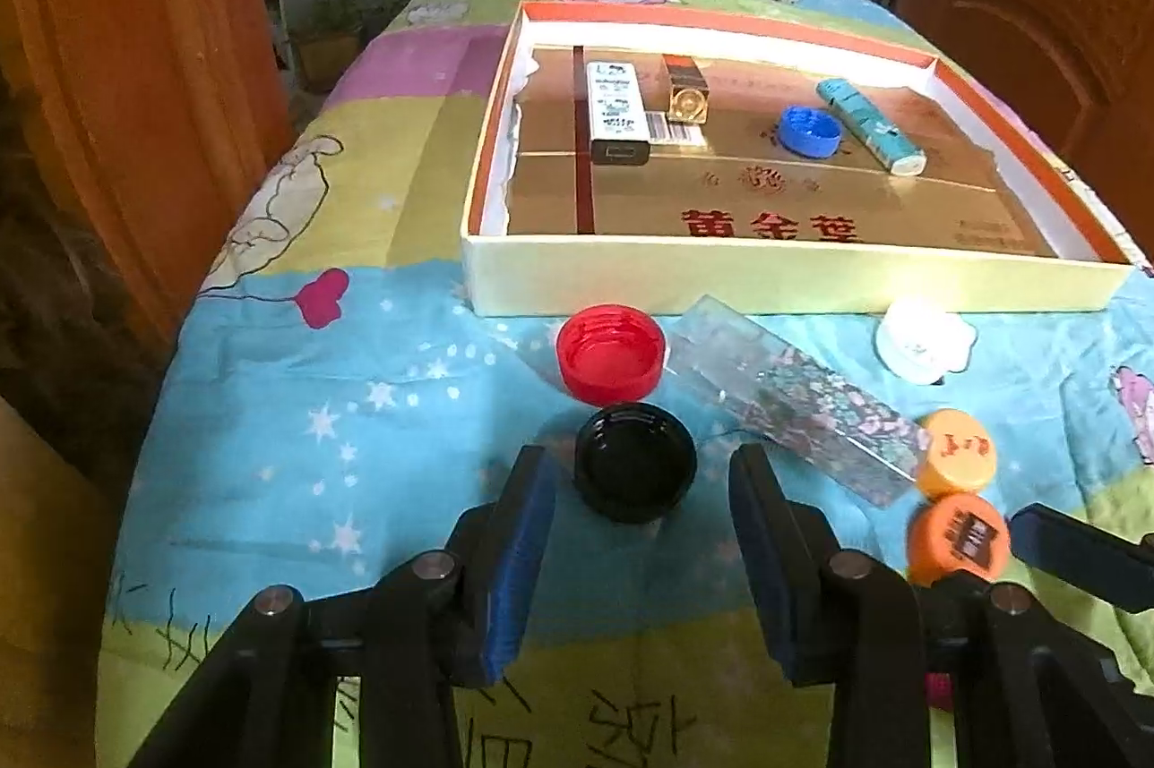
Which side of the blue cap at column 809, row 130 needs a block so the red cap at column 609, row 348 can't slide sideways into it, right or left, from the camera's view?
left

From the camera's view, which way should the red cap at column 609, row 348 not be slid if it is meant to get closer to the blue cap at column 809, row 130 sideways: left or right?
left

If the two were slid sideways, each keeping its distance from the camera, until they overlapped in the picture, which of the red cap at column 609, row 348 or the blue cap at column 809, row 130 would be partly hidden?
the blue cap

